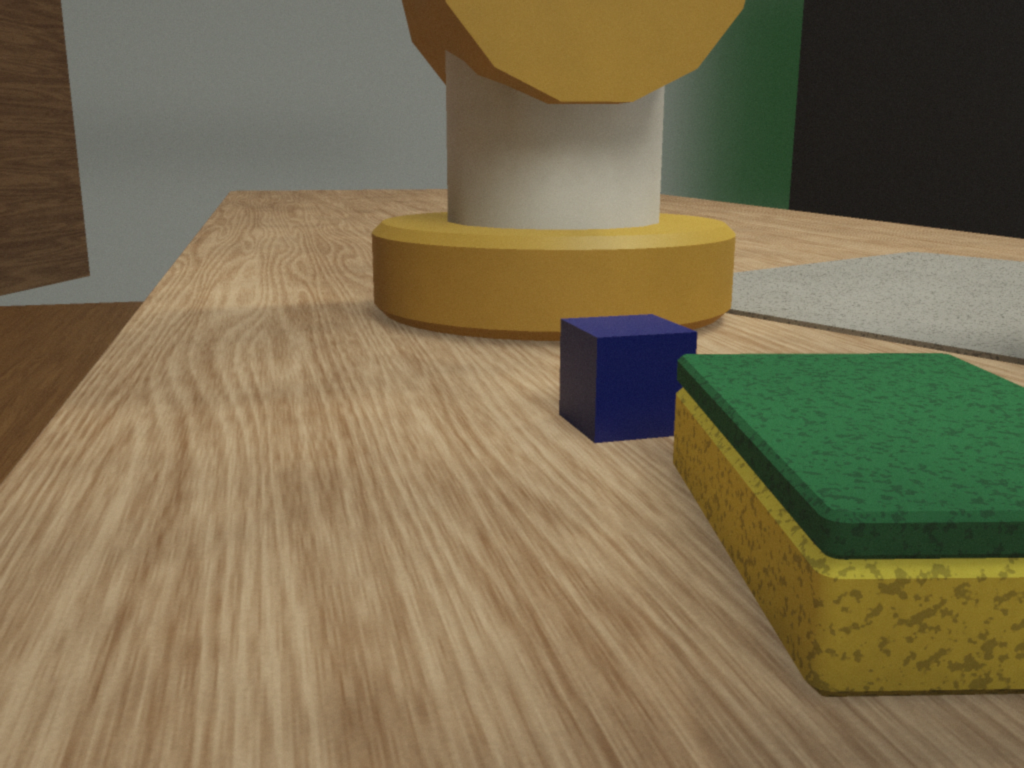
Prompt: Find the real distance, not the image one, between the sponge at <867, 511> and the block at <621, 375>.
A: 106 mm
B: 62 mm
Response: A

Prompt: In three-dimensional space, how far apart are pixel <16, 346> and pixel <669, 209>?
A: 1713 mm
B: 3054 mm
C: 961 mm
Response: B

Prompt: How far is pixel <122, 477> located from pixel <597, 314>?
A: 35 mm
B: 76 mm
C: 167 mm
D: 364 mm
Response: C

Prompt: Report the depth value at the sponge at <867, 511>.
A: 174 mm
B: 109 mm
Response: B

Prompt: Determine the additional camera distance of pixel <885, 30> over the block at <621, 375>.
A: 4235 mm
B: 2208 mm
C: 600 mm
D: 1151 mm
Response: D

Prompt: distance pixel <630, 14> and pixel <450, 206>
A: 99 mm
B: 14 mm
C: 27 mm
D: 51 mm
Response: A

